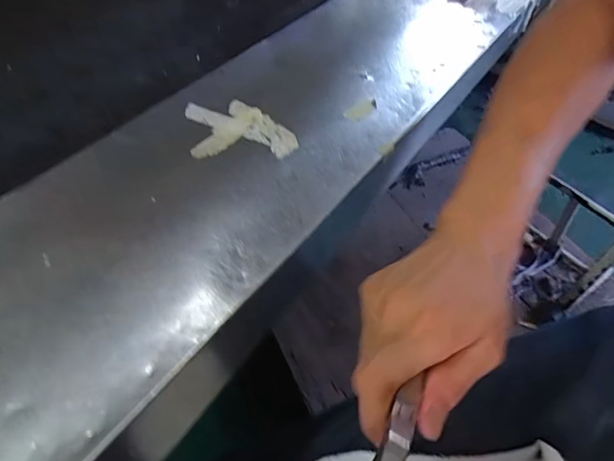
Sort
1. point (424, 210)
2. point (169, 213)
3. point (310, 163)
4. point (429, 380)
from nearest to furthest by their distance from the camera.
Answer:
point (429, 380) → point (169, 213) → point (310, 163) → point (424, 210)

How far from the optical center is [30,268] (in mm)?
317

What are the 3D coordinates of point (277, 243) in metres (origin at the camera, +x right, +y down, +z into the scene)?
(-0.022, 0.009, 0.328)

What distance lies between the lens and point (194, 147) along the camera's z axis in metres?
0.393

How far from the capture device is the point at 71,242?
33.2 cm

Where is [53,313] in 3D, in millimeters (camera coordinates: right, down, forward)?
(-167, 55, 292)

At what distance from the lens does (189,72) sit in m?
0.568

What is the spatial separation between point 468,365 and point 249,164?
0.234 metres

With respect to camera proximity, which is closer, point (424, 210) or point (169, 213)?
point (169, 213)

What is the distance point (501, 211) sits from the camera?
306mm

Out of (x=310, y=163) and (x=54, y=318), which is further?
(x=310, y=163)

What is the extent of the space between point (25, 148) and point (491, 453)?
1.686 feet

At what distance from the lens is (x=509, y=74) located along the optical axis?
1.181 ft

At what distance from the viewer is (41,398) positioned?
10.12 inches

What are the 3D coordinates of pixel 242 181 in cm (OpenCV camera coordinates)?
(-5.3, -4.1, 36.7)

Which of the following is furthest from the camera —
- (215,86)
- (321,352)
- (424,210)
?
(424,210)

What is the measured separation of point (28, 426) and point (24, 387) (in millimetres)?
24

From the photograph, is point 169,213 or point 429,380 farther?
point 169,213

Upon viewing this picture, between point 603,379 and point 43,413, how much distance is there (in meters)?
0.379

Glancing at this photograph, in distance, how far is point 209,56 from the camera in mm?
578

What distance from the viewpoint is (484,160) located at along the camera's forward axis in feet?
1.068

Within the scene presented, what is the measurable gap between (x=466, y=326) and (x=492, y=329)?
0.019 metres

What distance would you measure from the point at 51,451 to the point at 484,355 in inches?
9.69
